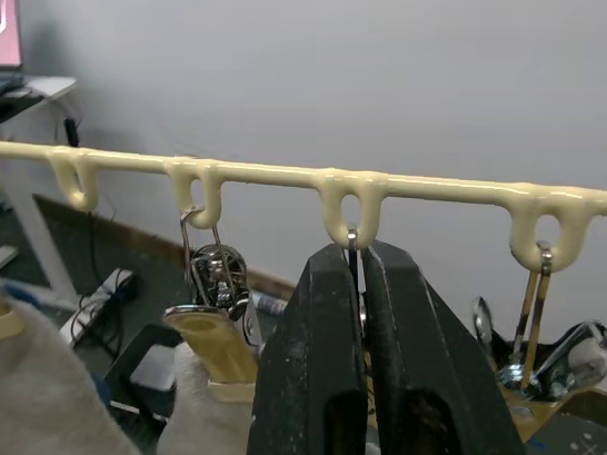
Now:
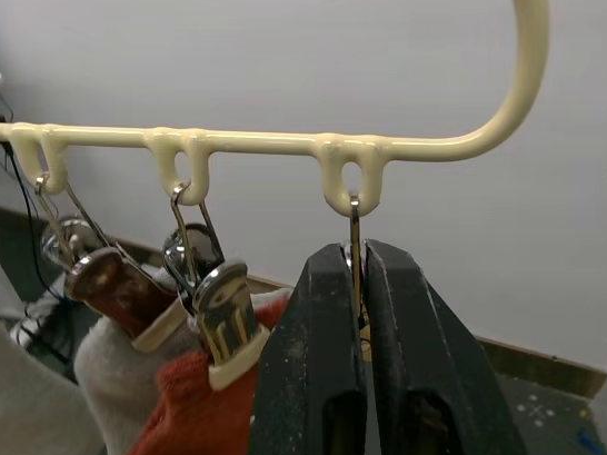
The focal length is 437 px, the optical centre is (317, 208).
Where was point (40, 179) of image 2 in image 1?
moved
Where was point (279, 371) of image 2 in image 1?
on the gripper
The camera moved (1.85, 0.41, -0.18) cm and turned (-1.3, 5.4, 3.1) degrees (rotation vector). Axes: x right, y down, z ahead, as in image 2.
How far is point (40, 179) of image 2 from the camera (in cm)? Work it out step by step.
Match in image 1: it moved, so can't triangulate
Depth by eye ≈ 13.8 cm
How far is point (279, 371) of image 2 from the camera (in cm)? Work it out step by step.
Match in image 1: it moves with the camera, so can't triangulate
Depth by eye ≈ 6.4 cm
